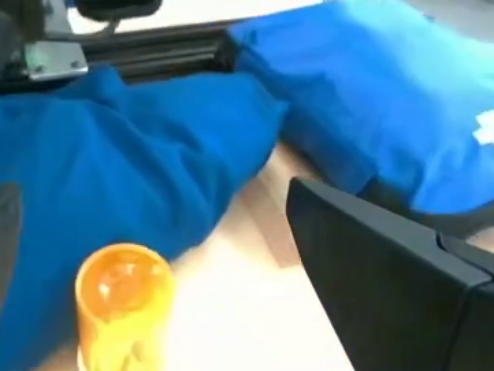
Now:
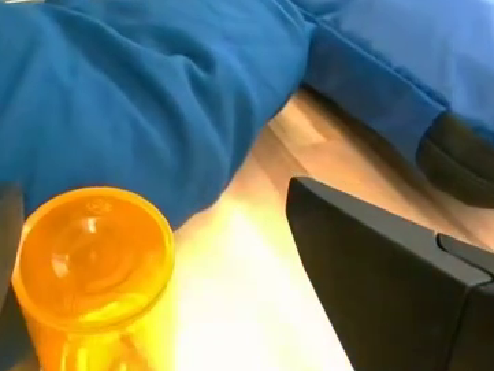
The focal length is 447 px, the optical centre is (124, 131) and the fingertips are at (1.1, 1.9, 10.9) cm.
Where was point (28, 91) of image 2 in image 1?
[73, 171]
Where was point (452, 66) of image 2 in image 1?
[383, 141]
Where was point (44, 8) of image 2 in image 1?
[85, 104]
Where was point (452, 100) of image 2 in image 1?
[380, 167]
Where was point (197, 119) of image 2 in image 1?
[188, 190]
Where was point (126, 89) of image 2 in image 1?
[138, 168]
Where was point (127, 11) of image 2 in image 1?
[144, 103]
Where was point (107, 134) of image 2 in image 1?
[123, 202]
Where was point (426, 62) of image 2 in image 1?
[366, 137]
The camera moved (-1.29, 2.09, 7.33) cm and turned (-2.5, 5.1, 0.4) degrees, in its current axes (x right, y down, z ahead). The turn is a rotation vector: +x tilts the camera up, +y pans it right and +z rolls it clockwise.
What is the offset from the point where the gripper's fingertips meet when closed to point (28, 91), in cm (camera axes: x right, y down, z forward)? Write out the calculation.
Match in image 1: (73, 171)
Lens distortion: small
Without the rotation = (73, 171) rotated by (2.5, -5.1, -0.4) degrees = (33, 152)
Disparity in y = 152 - 91 = 61 px
Pixels from centre = 152 - 131 = 21 px
Depth = (focal length * move down - pixels from centre * move ahead) / disparity = (447 * 2.09 - 21 * 7.33) / 61 = (934.23 - 153.93) / 61 = 780.3 / 61 = 12.8 cm
Right of the camera = (x - centre x) * depth / focal length = (28 - 124) * 12.8 / 447 = -2.7 cm
Down from the camera = (y - centre y) * depth / focal length = (91 - 131) * 12.8 / 447 = -1.1 cm
Offset = (right, down, depth) - fingertips = (-2.7, -1.1, 12.8) - (1.1, 1.9, 10.9) = (-3.8, -3.0, 1.9) cm
If I closed now, would that point be between the fingertips? no
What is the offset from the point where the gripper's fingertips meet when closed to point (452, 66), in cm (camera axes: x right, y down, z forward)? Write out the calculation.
Match in image 1: (383, 141)
Lens distortion: small
Without the rotation = (383, 141) rotated by (2.5, -5.1, -0.4) degrees = (332, 120)
Disparity in x = 332 - 452 = -120 px
Pixels from centre = 332 - 124 = 208 px
Depth = (focal length * move right - pixels from centre * move ahead) / disparity = (447 * (-1.29) - 208 * 7.33) / (-120) = (-576.63 - 1524.64) / (-120) = -2101.27 / (-120) = 17.5 cm
Right of the camera ~ 13.0 cm
Down from the camera ~ -2.6 cm
Offset = (right, down, depth) - fingertips = (13.0, -2.6, 17.5) - (1.1, 1.9, 10.9) = (11.9, -4.5, 6.6) cm
If I closed now, would that point be between the fingertips? no
